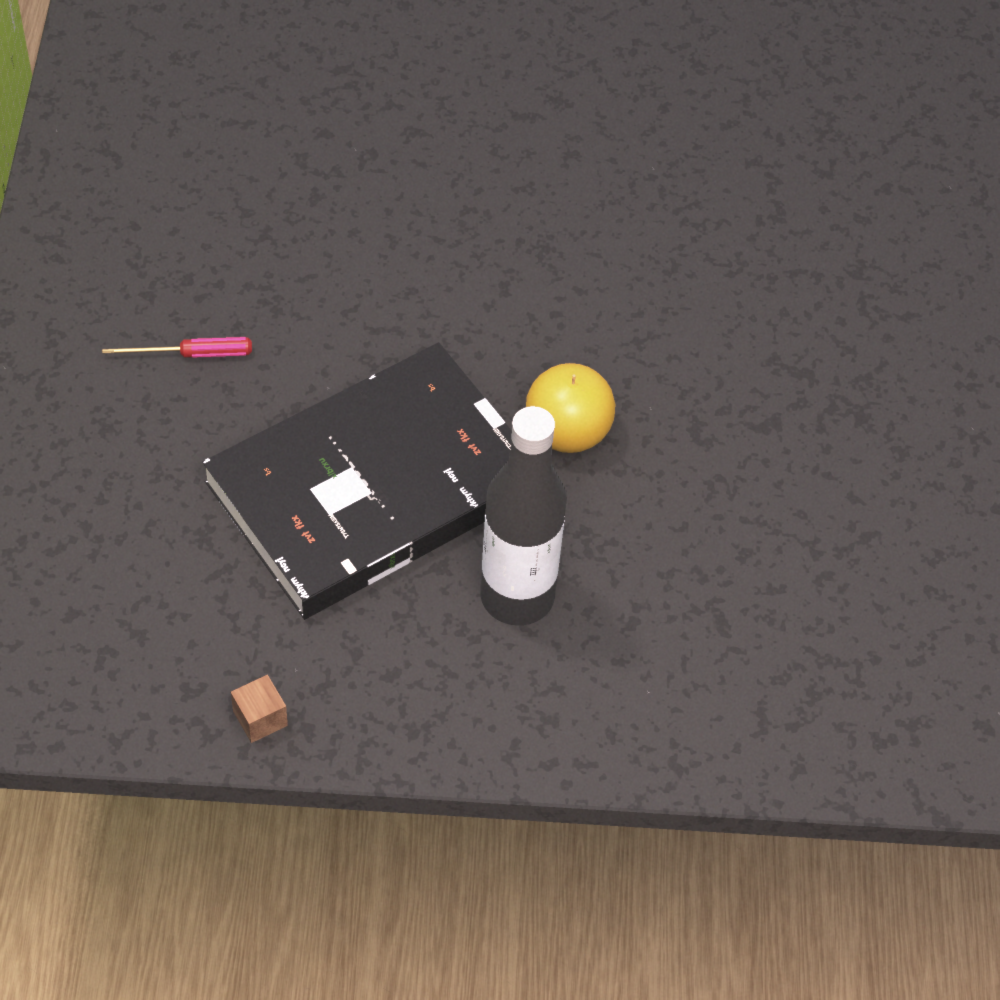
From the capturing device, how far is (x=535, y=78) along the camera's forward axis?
6.739 feet

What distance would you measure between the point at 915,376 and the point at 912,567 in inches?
7.76

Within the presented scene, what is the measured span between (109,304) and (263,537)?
0.298m

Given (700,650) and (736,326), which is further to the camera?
(736,326)

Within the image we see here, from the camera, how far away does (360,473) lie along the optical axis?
5.764 ft

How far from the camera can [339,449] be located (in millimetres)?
1769

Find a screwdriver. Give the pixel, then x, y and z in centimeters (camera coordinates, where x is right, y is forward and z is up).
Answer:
(201,347), at (-25.3, 183.9, 12.9)

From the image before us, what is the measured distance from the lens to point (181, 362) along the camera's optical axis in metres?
1.848

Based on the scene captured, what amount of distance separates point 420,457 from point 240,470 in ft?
0.480

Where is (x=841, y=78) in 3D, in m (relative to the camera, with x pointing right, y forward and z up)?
(0.326, 2.071, 0.403)

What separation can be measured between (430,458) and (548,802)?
30.9 cm

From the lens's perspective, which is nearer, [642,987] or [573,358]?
[573,358]

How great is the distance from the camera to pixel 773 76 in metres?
2.069

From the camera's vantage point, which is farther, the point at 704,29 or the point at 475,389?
the point at 704,29

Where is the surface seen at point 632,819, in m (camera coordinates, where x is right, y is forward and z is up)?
(0.100, 1.643, -0.242)

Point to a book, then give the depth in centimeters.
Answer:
(364, 478), 175.4 centimeters

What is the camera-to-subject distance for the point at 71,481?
5.825 ft

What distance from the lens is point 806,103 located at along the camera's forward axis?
2.051 metres

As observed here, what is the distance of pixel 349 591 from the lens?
1721mm
